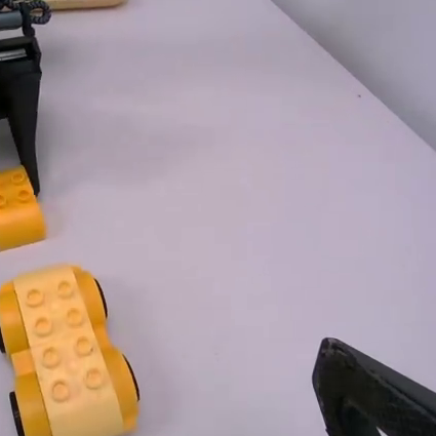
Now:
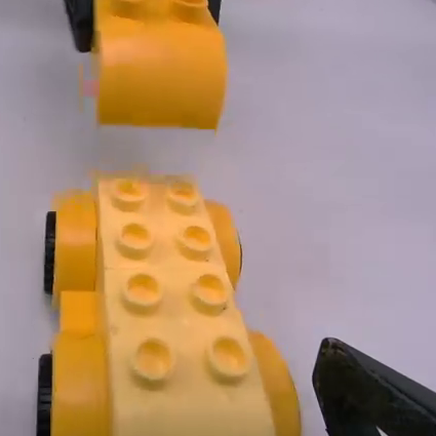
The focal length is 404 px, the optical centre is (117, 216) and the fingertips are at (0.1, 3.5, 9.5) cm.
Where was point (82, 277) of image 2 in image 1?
[20, 343]
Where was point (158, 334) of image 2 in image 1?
[61, 377]
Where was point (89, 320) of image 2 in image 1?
[29, 368]
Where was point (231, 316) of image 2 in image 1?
[95, 354]
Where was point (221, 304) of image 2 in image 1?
[89, 351]
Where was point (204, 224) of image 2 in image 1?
[78, 304]
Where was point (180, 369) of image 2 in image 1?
[73, 390]
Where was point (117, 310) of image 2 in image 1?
[40, 368]
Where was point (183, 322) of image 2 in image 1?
[72, 366]
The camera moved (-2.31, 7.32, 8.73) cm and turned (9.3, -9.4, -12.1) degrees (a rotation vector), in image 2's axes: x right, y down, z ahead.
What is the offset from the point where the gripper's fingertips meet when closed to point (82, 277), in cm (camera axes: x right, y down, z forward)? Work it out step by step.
In image 1: (20, 343)
Lens distortion: small
Corrected for the turn = (20, 343) rotated by (-9.3, 9.4, 12.1) degrees = (52, 396)
Parallax in y = 396 - 277 = 119 px
Pixels from centre = 396 - 216 = 180 px
Depth = (focal length · move down - pixels from centre · move ahead) / parallax = (404 · 7.32 - 180 · 8.73) / 119 = (2957.28 - 1571.4) / 119 = 1385.88 / 119 = 11.6 cm
Right of the camera = (x - centre x) · depth / focal length = (82 - 117) · 11.6 / 404 = -1.0 cm
Down from the camera = (y - centre y) · depth / focal length = (277 - 216) · 11.6 / 404 = 1.8 cm
From the fingertips = (right, down, depth) - fingertips = (-1.0, 1.8, 11.6) - (0.1, 3.5, 9.5) = (-1.1, -1.7, 2.1) cm
Would the fingertips close on that exact spot? no
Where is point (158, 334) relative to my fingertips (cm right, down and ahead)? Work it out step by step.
In image 1: (61, 377)
Lens distortion: small
Corrected for the turn = (61, 377) rotated by (-9.3, 9.4, 12.1) degrees = (84, 445)
Parallax in y = 445 - 334 = 111 px
Pixels from centre = 445 - 216 = 229 px
Depth = (focal length · move down - pixels from centre · move ahead) / parallax = (404 · 7.32 - 229 · 8.73) / 111 = (2957.28 - 1999.17) / 111 = 958.11 / 111 = 8.6 cm
Right of the camera = (x - centre x) · depth / focal length = (158 - 117) · 8.6 / 404 = 0.9 cm
Down from the camera = (y - centre y) · depth / focal length = (334 - 216) · 8.6 / 404 = 2.5 cm
From the fingertips = (right, down, depth) - fingertips = (0.9, 2.5, 8.6) - (0.1, 3.5, 9.5) = (0.8, -1.0, -0.9) cm
Would the fingertips close on that exact spot? maybe
